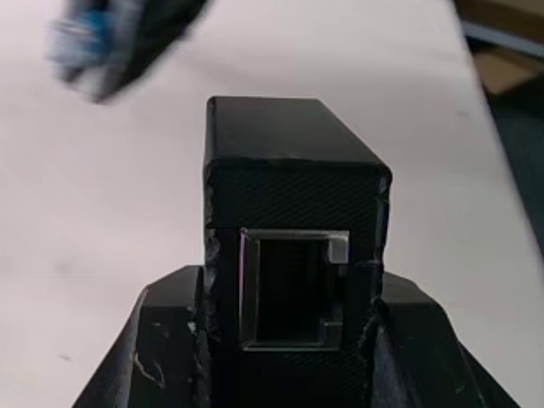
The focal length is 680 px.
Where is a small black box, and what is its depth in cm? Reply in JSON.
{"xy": [296, 202], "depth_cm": 7.5}
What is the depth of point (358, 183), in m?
0.074
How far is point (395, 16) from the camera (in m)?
0.373
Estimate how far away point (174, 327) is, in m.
0.077
